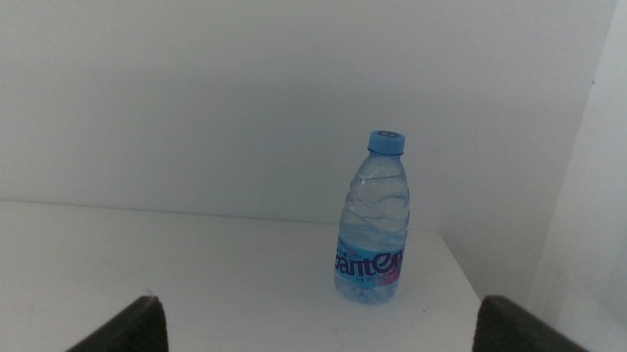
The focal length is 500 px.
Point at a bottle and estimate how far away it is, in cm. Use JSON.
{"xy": [375, 212], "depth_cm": 44.3}
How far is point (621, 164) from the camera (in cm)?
51.1
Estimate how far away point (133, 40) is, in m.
0.564
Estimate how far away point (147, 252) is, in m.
0.532
